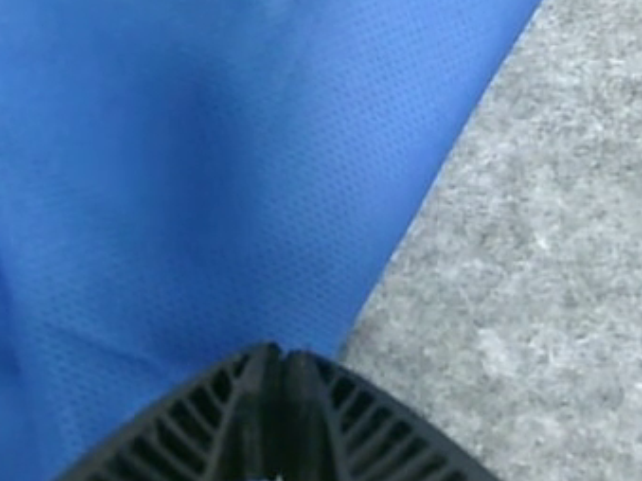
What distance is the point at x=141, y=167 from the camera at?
Close to 14.6 cm.
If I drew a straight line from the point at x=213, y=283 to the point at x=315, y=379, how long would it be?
Estimated: 3.1 cm.
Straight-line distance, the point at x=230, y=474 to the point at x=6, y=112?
Somewhere around 7.7 cm.
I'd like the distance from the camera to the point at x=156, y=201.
It's about 14.4 cm away.
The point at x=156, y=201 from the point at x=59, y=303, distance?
Approximately 2.2 cm.
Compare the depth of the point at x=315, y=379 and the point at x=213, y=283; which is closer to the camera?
Looks like the point at x=315, y=379.
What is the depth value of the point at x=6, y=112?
14.9 cm from the camera.
